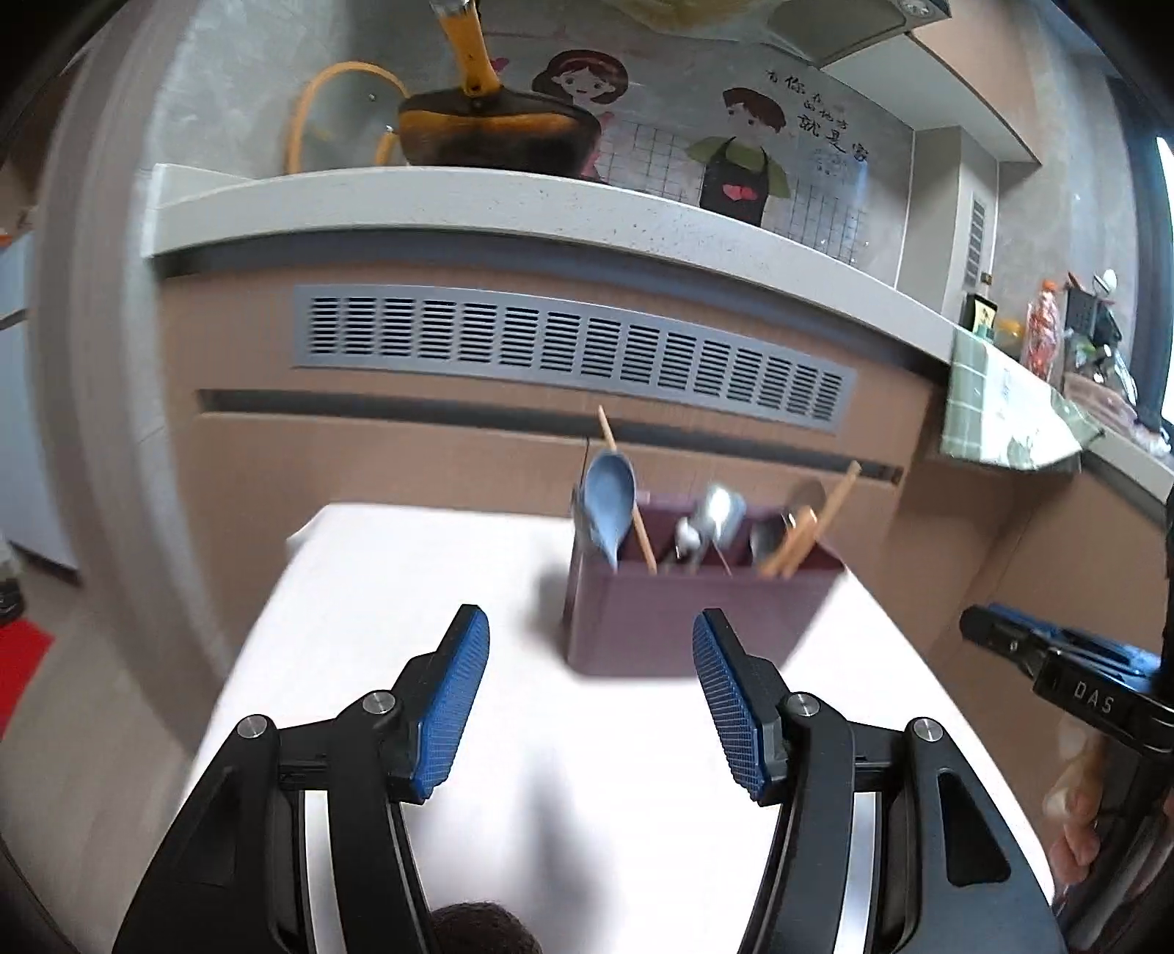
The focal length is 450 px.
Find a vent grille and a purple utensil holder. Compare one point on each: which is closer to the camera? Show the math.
Vent grille: pixel (573, 353), depth ~ 39.6 cm
Purple utensil holder: pixel (676, 610), depth ~ 26.3 cm
Compare the depths: 26.3 < 39.6
Closer to the camera: purple utensil holder
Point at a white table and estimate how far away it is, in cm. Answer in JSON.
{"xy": [441, 588], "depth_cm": 35.0}
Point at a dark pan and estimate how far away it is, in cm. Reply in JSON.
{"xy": [492, 129], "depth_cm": 40.6}
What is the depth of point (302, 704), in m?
0.221
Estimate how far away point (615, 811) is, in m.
0.207
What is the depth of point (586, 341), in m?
0.393
